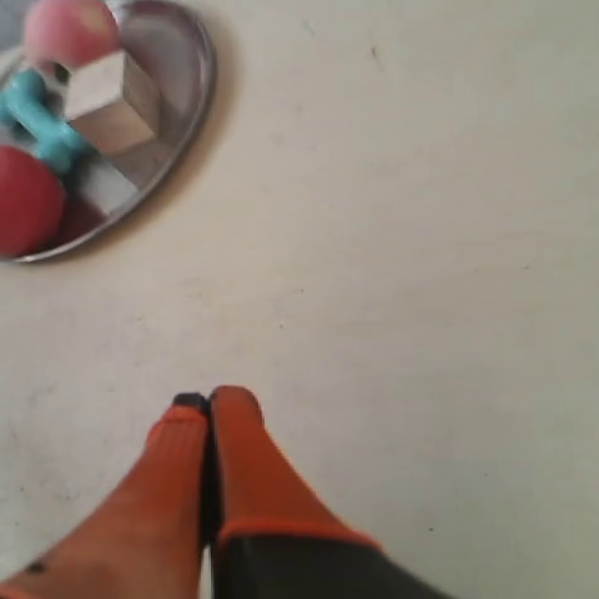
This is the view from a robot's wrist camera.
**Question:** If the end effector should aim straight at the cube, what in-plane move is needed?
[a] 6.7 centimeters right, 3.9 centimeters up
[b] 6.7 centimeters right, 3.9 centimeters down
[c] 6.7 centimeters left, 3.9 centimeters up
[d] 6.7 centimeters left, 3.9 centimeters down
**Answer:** c

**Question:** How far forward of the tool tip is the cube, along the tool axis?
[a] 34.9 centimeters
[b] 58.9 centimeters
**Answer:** a

